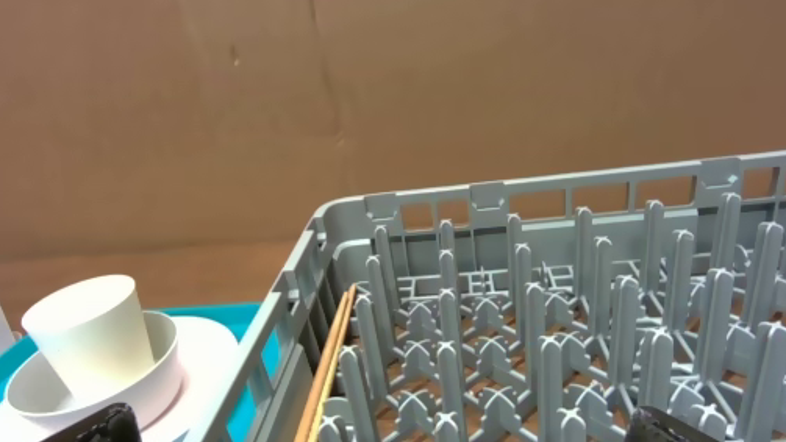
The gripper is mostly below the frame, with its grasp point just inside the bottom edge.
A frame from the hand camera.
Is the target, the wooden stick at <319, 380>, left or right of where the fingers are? left
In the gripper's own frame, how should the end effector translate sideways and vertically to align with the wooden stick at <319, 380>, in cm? left by 4.4 cm; down by 16.1 cm
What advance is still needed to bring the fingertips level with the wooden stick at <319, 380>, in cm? 21.1 cm
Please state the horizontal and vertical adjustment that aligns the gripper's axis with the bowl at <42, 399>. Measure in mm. left by 252 mm; down by 187 mm
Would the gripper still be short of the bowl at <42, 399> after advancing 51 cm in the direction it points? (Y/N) N
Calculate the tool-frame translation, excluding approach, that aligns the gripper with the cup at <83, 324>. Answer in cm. left by 20.5 cm; down by 12.1 cm
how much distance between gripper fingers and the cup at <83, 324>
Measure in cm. 32.3 cm
